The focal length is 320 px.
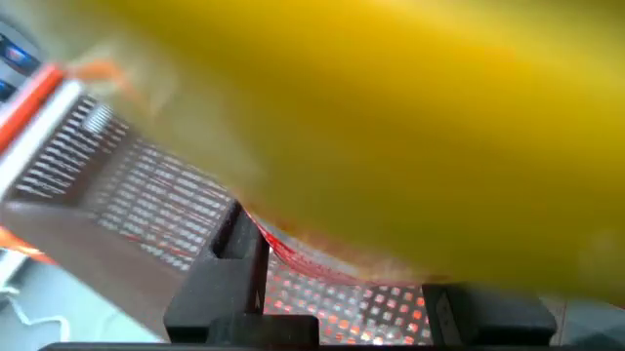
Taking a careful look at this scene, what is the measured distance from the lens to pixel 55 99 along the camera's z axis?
36.3 centimetres

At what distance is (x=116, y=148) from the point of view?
1.221 ft

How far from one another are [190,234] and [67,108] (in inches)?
7.96

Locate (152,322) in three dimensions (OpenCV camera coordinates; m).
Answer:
(-0.134, 0.121, 0.267)

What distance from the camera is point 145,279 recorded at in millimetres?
312

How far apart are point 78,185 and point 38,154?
0.050m

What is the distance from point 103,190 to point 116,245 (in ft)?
0.209

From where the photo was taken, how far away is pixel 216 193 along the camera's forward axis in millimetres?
352

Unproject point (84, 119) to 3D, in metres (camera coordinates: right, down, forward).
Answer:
(-0.264, -0.070, 0.367)

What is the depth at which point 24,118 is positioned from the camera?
358mm

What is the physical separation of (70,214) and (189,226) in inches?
5.82

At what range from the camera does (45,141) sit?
0.348 meters

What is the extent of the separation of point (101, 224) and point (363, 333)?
12.24 inches

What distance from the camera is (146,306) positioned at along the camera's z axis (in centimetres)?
28.5

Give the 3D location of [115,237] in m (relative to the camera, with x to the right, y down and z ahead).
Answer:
(-0.218, 0.065, 0.352)

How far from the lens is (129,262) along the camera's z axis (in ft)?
1.062

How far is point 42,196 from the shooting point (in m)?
0.347
